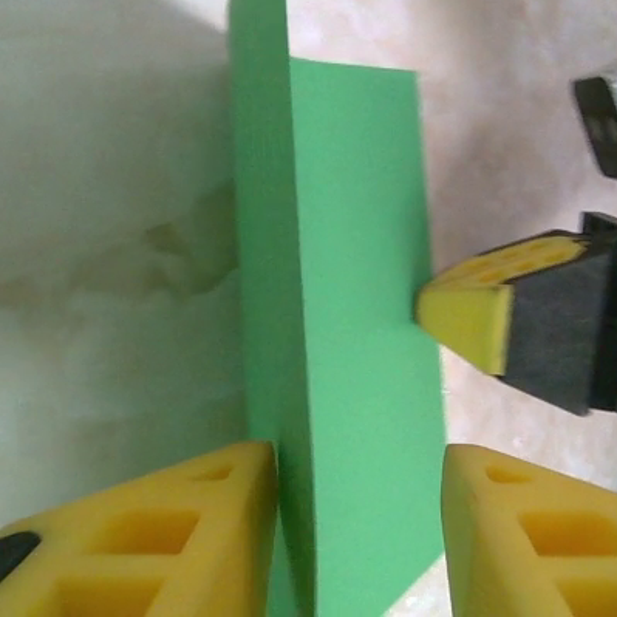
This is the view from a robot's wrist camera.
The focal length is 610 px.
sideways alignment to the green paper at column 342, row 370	0.6 centimetres to the left
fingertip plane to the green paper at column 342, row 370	9.5 centimetres
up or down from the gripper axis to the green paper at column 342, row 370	down
